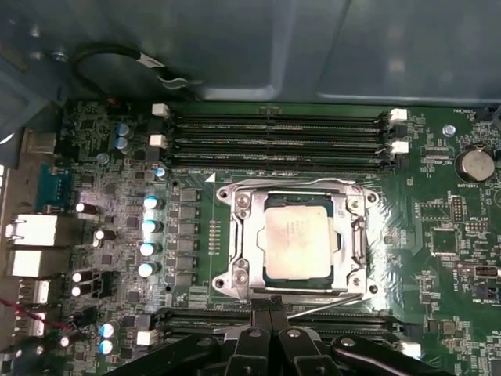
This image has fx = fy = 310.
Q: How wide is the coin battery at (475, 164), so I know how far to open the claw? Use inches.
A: 0.9 inches
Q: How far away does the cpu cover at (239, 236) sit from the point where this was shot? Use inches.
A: 7.5 inches
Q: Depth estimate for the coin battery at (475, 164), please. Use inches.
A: 7.6 inches
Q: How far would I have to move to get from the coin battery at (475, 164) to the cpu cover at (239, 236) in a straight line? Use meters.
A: 0.155 meters
